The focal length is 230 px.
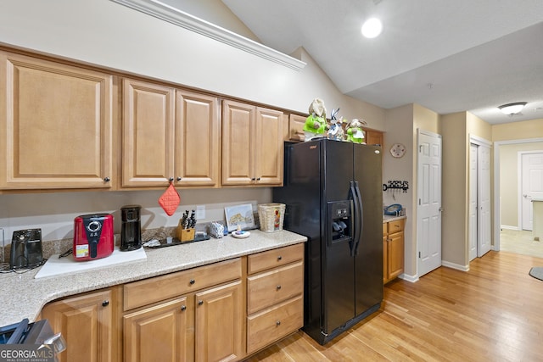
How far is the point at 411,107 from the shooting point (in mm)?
3207

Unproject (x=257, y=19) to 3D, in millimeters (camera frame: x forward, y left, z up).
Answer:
(2301, 141, 1635)

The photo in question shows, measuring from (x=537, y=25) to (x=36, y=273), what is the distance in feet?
11.9

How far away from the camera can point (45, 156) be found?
1.31m

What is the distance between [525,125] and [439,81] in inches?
118

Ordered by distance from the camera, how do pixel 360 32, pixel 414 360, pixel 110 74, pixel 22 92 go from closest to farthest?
1. pixel 22 92
2. pixel 110 74
3. pixel 414 360
4. pixel 360 32

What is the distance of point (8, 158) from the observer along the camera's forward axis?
1221 mm

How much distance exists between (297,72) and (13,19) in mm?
2076

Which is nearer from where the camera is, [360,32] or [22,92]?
[22,92]

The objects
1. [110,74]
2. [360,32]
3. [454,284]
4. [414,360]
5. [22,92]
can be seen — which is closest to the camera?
[22,92]

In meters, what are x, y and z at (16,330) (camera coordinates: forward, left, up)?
(0.73, 0.81, -0.48)

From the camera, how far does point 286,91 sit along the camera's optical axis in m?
2.32

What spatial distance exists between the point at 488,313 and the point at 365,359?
1.66 meters

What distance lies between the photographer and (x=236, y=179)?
79.7 inches

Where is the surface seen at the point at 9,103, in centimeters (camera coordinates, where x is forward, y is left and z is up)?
(121, 139, 41)

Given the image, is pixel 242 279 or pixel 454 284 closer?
pixel 242 279

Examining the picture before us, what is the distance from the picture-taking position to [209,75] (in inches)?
72.5

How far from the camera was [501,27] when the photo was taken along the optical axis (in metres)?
1.70

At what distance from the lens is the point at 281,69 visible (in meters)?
2.30

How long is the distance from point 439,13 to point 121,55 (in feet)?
7.72

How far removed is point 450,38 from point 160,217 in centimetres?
285

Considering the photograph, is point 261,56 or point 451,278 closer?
point 261,56

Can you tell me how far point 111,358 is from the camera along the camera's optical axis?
124 centimetres
